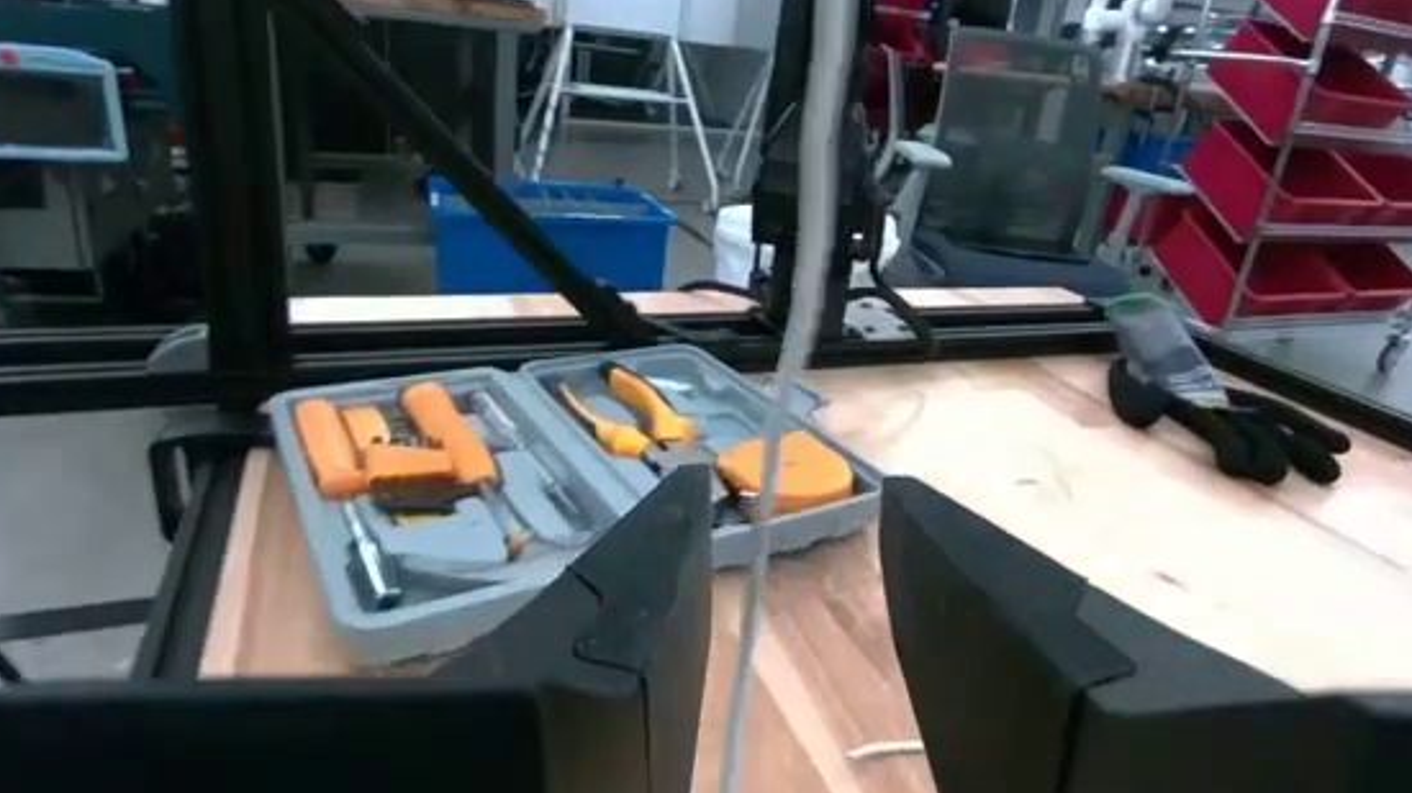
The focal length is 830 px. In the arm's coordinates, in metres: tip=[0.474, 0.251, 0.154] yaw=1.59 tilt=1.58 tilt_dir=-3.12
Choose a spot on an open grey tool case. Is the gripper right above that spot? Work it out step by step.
Open grey tool case: pixel (540, 476)
Where the gripper would land: below the image
Error right in the image ≈ -0.091 m
Error up in the image ≈ 0.242 m
Image right, in the arm's axes = (cos(yaw), sin(yaw)) = (cos(1.59), sin(1.59)) = (-0.019, 1.000)
Image up, in the arm's axes = (-sin(yaw), cos(yaw)) = (-1.000, -0.019)
Move = error right × image right + error up × image up = -0.091 × (-0.019, 1.000) + 0.242 × (-1.000, -0.019) = (-0.240, -0.096) m
New position = tip + move = (0.474, 0.251) + (-0.240, -0.096) = (0.234, 0.155) m
Length of the move = √((-0.240)² + (-0.096)²) = 0.258 m
Lined up (within 0.02 m)? 0.258 ≥ 0.02, so no
